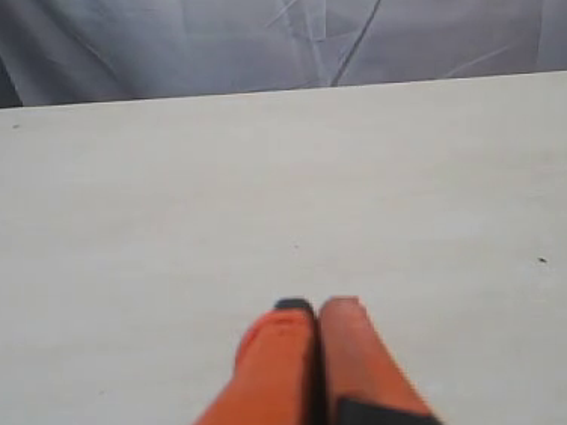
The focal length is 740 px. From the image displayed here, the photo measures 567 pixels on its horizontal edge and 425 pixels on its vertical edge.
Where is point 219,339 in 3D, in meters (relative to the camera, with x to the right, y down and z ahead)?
(-0.035, 0.069, 0.414)

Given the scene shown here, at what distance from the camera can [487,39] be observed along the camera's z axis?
0.832 meters

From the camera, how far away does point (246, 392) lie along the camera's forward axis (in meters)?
0.088

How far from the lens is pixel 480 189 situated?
1.764 feet

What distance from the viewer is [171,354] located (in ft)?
1.332

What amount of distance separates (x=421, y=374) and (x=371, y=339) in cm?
29.6

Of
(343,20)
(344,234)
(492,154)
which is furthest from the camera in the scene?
(343,20)

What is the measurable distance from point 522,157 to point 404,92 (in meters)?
0.155

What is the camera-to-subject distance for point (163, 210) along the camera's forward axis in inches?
20.81

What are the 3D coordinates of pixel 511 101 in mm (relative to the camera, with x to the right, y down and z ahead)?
(209, -101, 668)

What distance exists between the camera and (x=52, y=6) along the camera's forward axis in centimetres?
85.5

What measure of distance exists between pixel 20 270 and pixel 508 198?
0.331 metres

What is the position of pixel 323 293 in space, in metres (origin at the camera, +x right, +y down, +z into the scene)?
(0.024, 0.048, 0.444)

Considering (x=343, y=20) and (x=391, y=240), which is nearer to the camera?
(x=391, y=240)

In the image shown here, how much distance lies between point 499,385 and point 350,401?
0.314 m

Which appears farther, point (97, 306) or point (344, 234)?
point (344, 234)

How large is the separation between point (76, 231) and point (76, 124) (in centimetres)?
17.7

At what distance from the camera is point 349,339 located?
102 millimetres

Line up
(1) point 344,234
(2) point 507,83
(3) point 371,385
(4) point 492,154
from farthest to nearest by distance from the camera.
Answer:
(2) point 507,83 > (4) point 492,154 > (1) point 344,234 > (3) point 371,385

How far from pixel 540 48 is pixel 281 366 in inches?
32.86

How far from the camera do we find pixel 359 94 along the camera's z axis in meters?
0.693

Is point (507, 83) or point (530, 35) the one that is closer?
point (507, 83)

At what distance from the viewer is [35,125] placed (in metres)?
0.657
